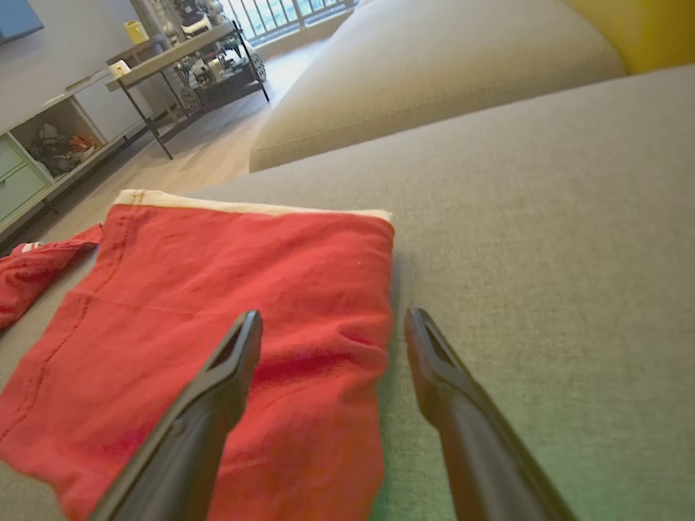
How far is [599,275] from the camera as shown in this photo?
15.2cm

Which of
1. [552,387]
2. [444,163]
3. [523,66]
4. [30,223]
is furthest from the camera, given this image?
[30,223]

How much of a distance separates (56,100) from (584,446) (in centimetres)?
276.4

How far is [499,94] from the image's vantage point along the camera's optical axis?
482 millimetres

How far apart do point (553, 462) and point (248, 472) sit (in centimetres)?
9.5

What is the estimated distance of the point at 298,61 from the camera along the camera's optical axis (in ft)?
9.74

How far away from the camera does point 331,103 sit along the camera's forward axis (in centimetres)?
57.7

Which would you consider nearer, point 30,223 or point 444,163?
point 444,163

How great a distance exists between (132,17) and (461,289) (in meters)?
3.86

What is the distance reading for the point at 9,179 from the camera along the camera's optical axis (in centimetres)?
172.4

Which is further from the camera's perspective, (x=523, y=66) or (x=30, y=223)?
(x=30, y=223)

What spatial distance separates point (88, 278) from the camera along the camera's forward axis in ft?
0.59

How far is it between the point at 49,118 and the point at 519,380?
295.9 cm

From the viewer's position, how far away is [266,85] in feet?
8.90

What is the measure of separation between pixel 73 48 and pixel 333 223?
3.34m

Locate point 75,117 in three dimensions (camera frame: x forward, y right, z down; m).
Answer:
(2.145, -1.675, -0.886)

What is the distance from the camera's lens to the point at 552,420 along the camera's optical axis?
0.388ft

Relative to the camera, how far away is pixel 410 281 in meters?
0.18

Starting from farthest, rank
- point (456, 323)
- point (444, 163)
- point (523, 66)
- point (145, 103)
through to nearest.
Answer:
point (145, 103), point (523, 66), point (444, 163), point (456, 323)

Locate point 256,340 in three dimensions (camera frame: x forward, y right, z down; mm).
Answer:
(99, -26, 23)

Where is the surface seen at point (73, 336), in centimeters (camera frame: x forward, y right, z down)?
(15.6, -12.8, 3.5)

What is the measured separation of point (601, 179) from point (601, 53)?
391 millimetres
